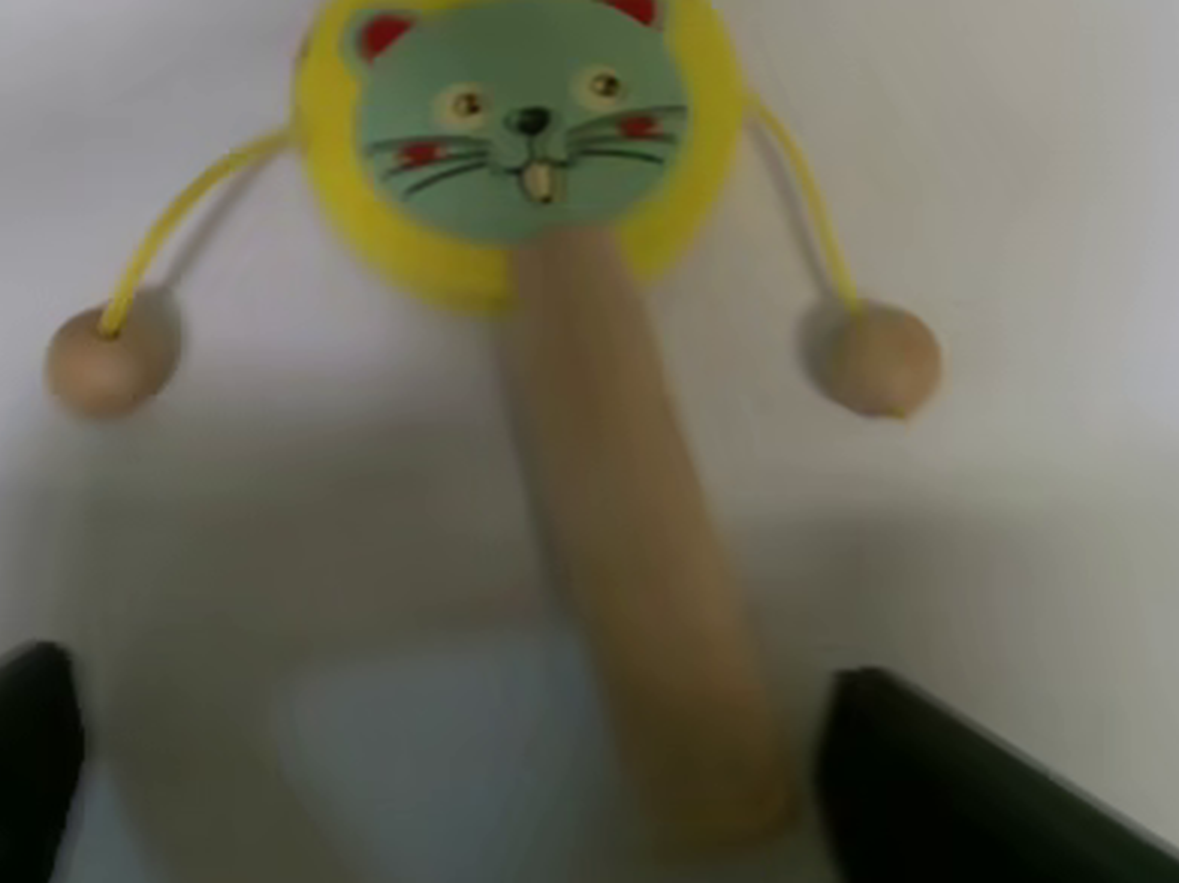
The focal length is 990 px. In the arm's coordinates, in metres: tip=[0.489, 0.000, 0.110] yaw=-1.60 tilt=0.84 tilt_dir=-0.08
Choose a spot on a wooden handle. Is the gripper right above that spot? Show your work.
Wooden handle: at (628, 556)
Going straight down, the gripper lands at: (479, 651)
Gap right in the picture ≈ 0.017 m
Gap up in the picture ≈ 0.011 m
Picture right, in the arm's axes = (cos(yaw), sin(yaw)) = (cos(-1.60), sin(-1.60)) = (-0.029, -1.000)
Picture up, in the arm's axes = (-sin(yaw), cos(yaw)) = (1.000, -0.029)
Move = gap right · picture right + gap up · picture up = 0.017 · (-0.029, -1.000) + 0.011 · (1.000, -0.029) = (0.011, -0.017) m
Target = tip + move = (0.489, 0.000) + (0.011, -0.017) = (0.500, -0.017) m
Length of the move = √(0.011² + (-0.017)²) = 0.02025 m
Lined up (within 0.02 m)? 0.02025 ≥ 0.02, so no
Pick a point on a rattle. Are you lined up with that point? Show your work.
Rattle: at (526, 134)
Going straight down, the gripper lands at: (479, 651)
Gap right in the picture ≈ 0.006 m
Gap up in the picture ≈ 0.062 m
Picture right, in the arm's axes = (cos(yaw), sin(yaw)) = (cos(-1.60), sin(-1.60)) = (-0.029, -1.000)
Picture up, in the arm's axes = (-sin(yaw), cos(yaw)) = (1.000, -0.029)
Move = gap right · picture right + gap up · picture up = 0.006 · (-0.029, -1.000) + 0.062 · (1.000, -0.029) = (0.062, -0.008) m
Target = tip + move = (0.489, 0.000) + (0.062, -0.008) = (0.551, -0.008) m
Length of the move = √(0.062² + (-0.008)²) = 0.063 m
Lined up (within 0.02 m)? 0.063 ≥ 0.02, so no
